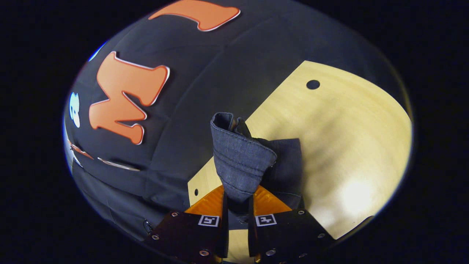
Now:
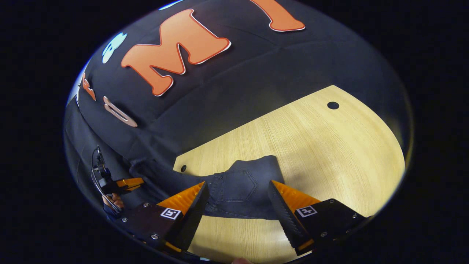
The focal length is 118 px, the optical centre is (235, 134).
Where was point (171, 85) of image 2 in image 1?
[143, 131]
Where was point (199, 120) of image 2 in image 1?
[187, 149]
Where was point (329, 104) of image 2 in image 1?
[308, 84]
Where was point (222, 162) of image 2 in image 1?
hidden
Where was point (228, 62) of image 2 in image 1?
[179, 88]
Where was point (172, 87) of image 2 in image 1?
[146, 132]
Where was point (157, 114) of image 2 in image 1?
[149, 157]
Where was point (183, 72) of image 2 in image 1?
[145, 116]
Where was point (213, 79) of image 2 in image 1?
[176, 110]
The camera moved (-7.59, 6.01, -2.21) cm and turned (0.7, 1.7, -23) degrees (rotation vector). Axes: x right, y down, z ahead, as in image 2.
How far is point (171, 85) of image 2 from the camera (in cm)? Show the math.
In image 1: (143, 131)
Lens distortion: too large to triangulate
Estimated depth ≈ 34.6 cm
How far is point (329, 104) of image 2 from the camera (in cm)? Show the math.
In image 1: (308, 84)
Lens distortion: too large to triangulate
Estimated depth ≈ 34.7 cm
